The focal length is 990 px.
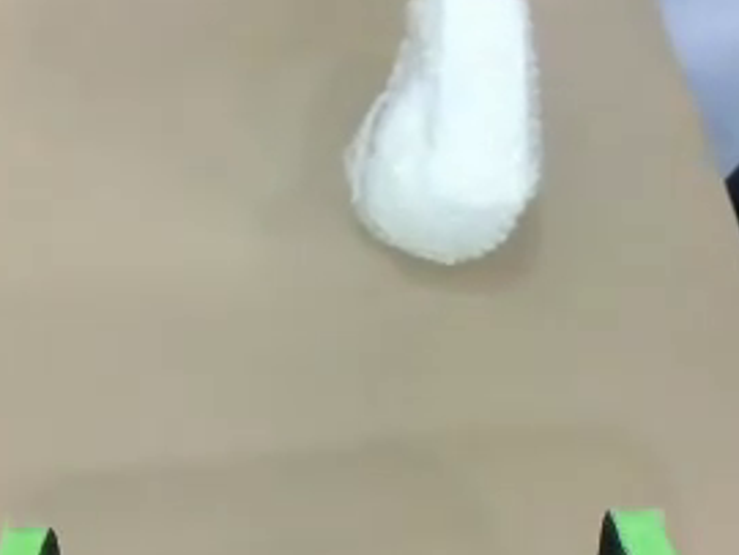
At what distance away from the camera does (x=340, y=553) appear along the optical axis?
1.534 feet

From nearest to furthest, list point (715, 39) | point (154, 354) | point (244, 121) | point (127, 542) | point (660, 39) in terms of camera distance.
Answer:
point (127, 542)
point (154, 354)
point (244, 121)
point (660, 39)
point (715, 39)

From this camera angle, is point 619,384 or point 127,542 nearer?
point 127,542

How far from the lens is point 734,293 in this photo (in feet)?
1.77

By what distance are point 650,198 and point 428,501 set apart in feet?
0.73

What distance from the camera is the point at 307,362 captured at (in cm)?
51.0

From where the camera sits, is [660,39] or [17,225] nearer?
[17,225]

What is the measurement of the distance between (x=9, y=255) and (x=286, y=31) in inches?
8.57

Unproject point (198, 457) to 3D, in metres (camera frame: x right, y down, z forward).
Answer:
(-0.084, 0.090, 0.485)

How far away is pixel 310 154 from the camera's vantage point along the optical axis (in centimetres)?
56.6

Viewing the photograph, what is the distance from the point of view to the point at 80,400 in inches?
19.49

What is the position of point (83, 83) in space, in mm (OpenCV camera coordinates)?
(-173, -118, 581)

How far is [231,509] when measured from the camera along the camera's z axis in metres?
0.47

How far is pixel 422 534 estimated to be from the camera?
47.4 centimetres

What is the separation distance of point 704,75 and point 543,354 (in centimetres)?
142.4

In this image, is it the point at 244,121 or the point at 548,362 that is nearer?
the point at 548,362

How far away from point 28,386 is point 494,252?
0.26 metres

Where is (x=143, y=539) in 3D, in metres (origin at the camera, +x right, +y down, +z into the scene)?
(-0.109, 0.128, 0.465)

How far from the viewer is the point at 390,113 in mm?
505

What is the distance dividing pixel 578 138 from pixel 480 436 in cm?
19.5

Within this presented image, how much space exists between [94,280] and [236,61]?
0.538 feet

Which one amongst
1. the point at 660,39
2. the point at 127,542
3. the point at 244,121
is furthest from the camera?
the point at 660,39

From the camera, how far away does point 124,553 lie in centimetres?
46.1
